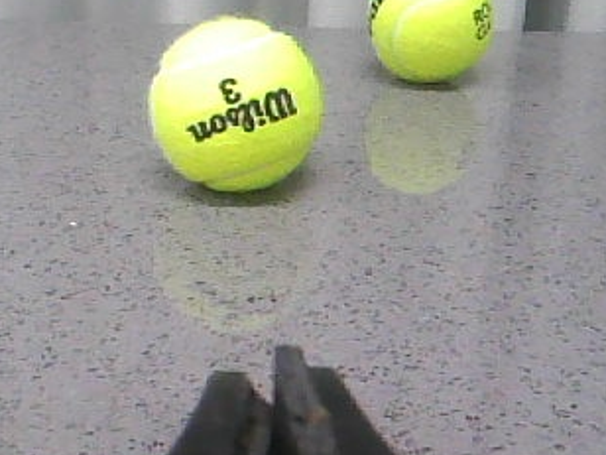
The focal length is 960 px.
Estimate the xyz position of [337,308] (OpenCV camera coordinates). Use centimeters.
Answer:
(1.1, 2.5, 30.4)

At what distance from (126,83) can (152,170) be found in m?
0.13

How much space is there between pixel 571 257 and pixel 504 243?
0.077 ft

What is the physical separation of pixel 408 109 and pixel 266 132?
0.15 metres

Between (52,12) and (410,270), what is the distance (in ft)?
1.33

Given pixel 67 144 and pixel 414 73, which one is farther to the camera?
pixel 414 73

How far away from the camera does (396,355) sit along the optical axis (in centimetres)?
28.1

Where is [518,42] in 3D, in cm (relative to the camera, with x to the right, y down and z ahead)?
(13.4, -11.5, 60.7)

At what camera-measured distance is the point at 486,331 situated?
0.968 ft

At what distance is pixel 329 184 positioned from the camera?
39.5cm

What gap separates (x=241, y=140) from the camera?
355 millimetres

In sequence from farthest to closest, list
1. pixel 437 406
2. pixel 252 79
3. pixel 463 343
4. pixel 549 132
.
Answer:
pixel 549 132, pixel 252 79, pixel 463 343, pixel 437 406

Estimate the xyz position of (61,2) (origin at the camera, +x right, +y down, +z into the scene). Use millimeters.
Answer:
(-162, -151, 642)

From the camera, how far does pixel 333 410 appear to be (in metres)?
0.11

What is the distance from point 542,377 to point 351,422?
183 mm

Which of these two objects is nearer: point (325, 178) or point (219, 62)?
point (219, 62)

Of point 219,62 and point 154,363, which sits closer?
point 154,363

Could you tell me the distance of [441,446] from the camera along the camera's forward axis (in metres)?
0.24

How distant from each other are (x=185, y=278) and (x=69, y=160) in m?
0.12

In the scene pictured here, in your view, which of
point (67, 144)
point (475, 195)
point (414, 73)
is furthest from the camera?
point (414, 73)

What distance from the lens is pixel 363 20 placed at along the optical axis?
25.41 inches

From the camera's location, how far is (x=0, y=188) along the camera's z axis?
38.2 cm

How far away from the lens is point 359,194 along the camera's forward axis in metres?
0.39
